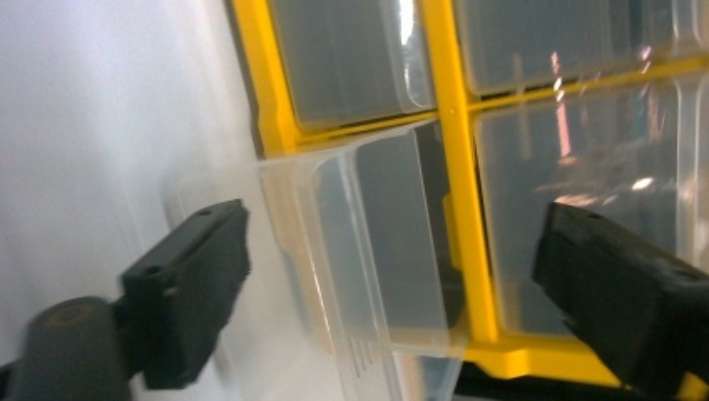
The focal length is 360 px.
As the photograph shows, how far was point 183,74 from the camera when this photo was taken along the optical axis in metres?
0.172

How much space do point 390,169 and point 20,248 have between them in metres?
0.140

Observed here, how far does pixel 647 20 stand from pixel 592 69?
0.070 ft

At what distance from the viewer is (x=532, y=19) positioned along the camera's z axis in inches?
5.78

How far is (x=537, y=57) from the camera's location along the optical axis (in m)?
0.150

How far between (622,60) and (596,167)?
42 mm

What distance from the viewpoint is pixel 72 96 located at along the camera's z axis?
13.1 centimetres

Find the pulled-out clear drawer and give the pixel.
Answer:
[368,243]

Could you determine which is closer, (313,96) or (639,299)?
(639,299)

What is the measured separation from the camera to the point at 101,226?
136mm

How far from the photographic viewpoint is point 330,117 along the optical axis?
19.6cm

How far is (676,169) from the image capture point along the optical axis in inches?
5.36

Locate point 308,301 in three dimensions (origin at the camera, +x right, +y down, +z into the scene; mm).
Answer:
(-30, 69, 249)

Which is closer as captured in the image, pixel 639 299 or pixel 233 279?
pixel 639 299

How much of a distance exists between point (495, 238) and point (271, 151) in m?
0.128

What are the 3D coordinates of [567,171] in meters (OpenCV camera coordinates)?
(0.093, -0.013, 0.156)

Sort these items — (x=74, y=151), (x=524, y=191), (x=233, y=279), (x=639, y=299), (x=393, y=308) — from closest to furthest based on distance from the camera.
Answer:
(x=639, y=299) → (x=233, y=279) → (x=74, y=151) → (x=524, y=191) → (x=393, y=308)

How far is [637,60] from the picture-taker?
135 millimetres
